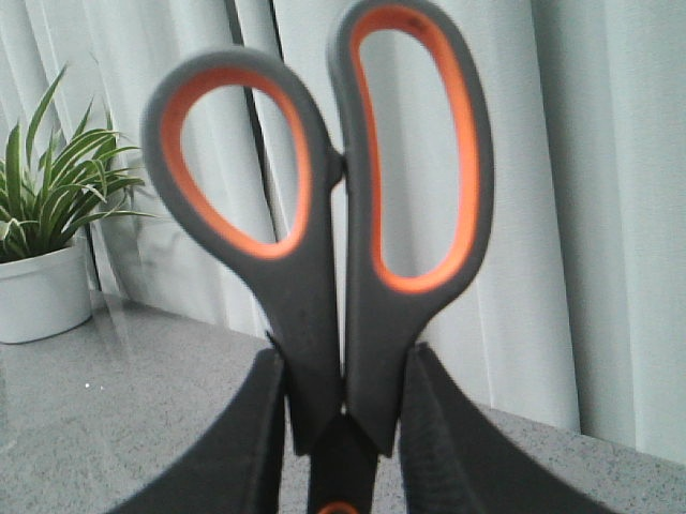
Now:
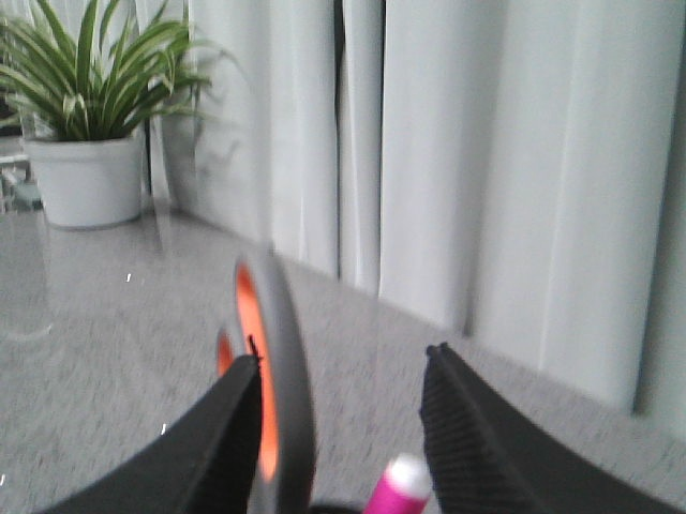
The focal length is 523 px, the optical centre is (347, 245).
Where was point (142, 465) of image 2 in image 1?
on the gripper
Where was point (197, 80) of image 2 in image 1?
[129, 180]
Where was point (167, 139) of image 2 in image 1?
[109, 237]
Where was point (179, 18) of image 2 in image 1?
[103, 126]
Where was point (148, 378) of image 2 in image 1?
[118, 489]
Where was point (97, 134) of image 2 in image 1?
[36, 247]
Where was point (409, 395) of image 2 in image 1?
hidden
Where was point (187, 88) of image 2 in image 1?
[120, 188]
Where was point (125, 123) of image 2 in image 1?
[64, 231]
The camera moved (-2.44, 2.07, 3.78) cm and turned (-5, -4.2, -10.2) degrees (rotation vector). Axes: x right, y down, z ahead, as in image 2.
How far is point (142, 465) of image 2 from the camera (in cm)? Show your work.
In image 1: it moves with the camera, so can't triangulate
Depth: about 7.2 cm
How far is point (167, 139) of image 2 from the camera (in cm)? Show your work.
In image 1: (109, 237)
Lens distortion: small
Corrected for the turn = (109, 237) rotated by (5, 4.2, 10.2) degrees = (161, 154)
Disparity in y = 154 - 139 = 15 px
Pixels from centre = 154 - 245 = -91 px
Depth = (focal length * move down - pixels from centre * move ahead) / disparity = (523 * 2.07 - (-91) * 3.78) / 15 = (1082.61 - (-343.98)) / 15 = 1426.59 / 15 = 95.1 cm
